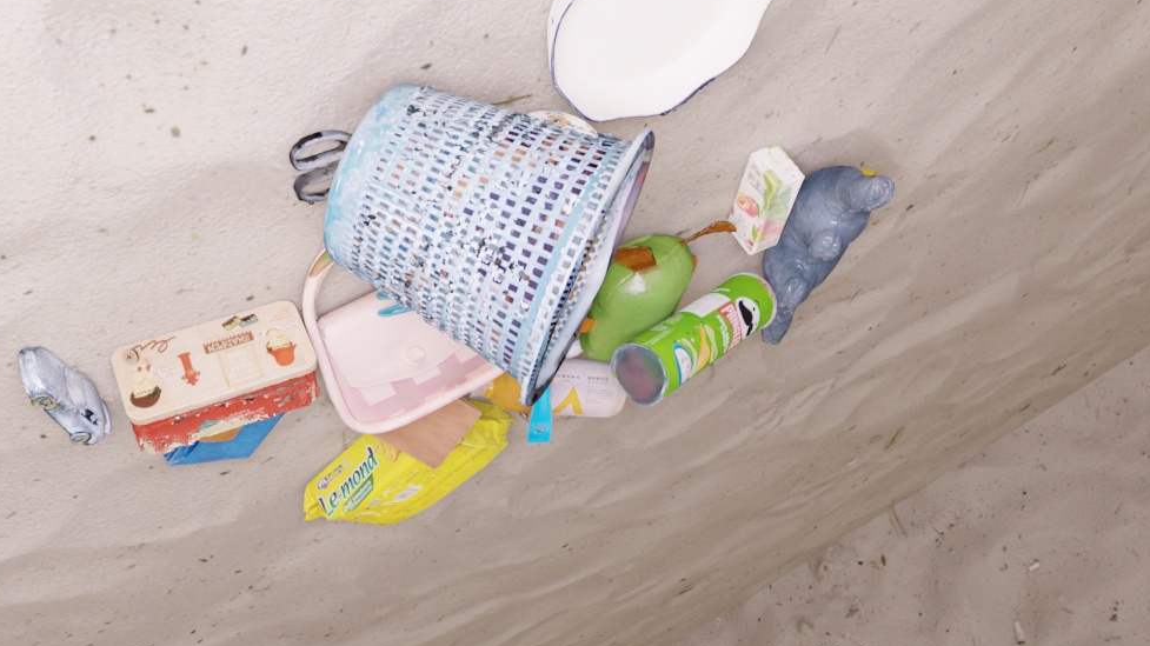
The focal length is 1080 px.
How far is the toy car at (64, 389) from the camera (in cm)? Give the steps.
Opposite edges: (18, 352), (107, 434)
Real span across the view ≈ 10.5 cm
Span in the image = √((107 − 18)² + (434 − 352)²) = 121 px
Distance = focal length × real span ÷ span in the image = 1080 × 10.5 ÷ 121 = 93.7 cm
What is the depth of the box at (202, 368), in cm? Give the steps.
Opposite edges: (123, 406), (313, 347)
Real span across the view ≈ 18.1 cm
Span in the image = √((313 − 123)² + (406 − 347)²) = 199 px
Distance = focal length × real span ÷ span in the image = 1080 × 18.1 ÷ 199 = 98.2 cm
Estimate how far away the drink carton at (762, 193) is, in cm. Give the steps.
Opposite edges: (784, 150), (743, 249)
Real span across the view ≈ 11.8 cm
Span in the image = √((784 − 743)² + (249 − 150)²) = 107 px
Distance = focal length × real span ÷ span in the image = 1080 × 11.8 ÷ 107 = 119.1 cm
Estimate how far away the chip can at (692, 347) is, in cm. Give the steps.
Opposite edges: (621, 387), (767, 283)
Real span across the view ≈ 19.5 cm
Span in the image = √((767 − 621)² + (387 − 283)²) = 179 px
Distance = focal length × real span ÷ span in the image = 1080 × 19.5 ÷ 179 = 117.7 cm
